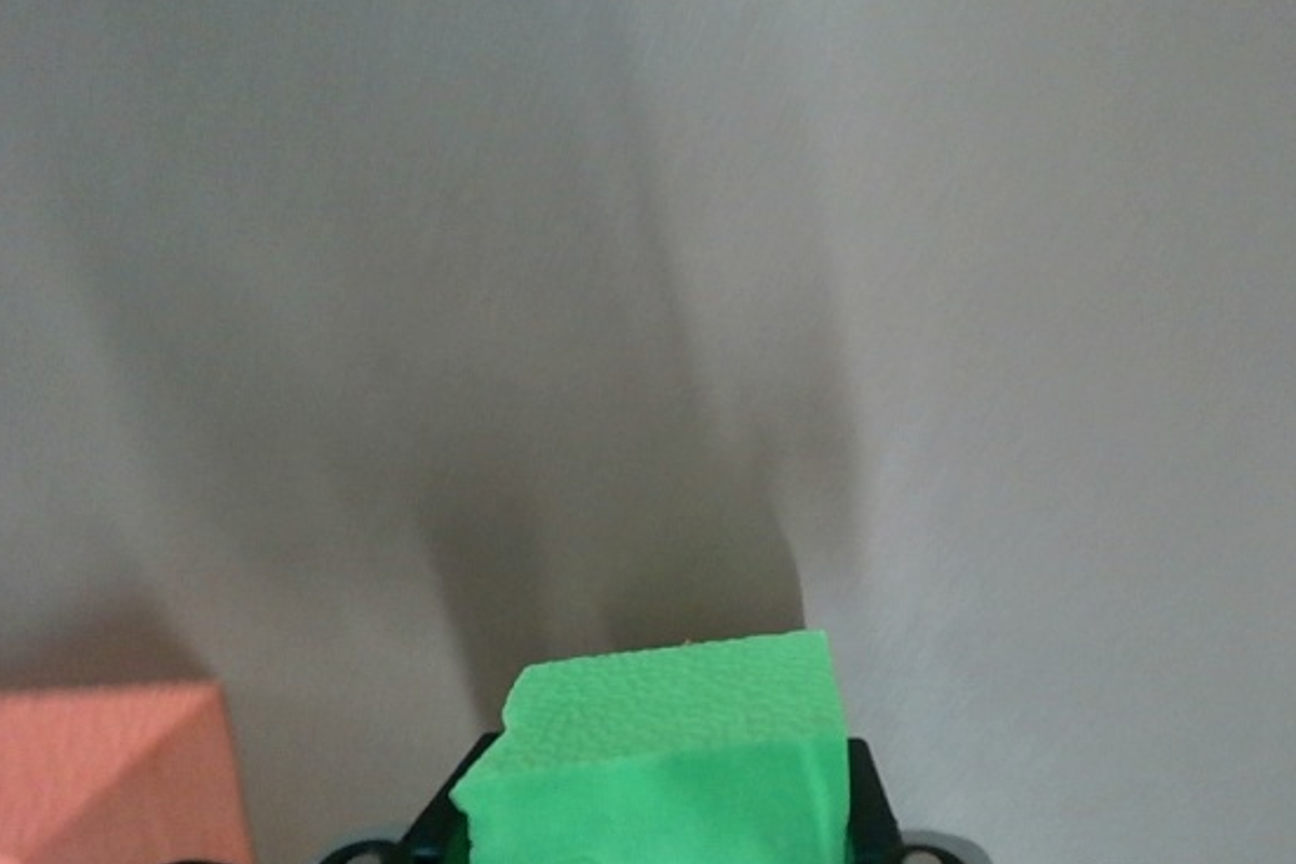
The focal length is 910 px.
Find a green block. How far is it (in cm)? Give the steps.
Position in the image: (656, 806)
Endpoints: (470, 861), (846, 821)
Apparent span = √((846 − 470)² + (861 − 821)²) = 378 px
True span ≈ 5.2 cm
Depth = focal length × true span ÷ apparent span = 910 × 5.2 ÷ 378 = 12.5 cm
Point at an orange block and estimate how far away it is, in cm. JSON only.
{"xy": [97, 783], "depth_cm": 15.6}
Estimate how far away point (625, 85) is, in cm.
17.4
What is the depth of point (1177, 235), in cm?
18.3
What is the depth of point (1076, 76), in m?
0.177
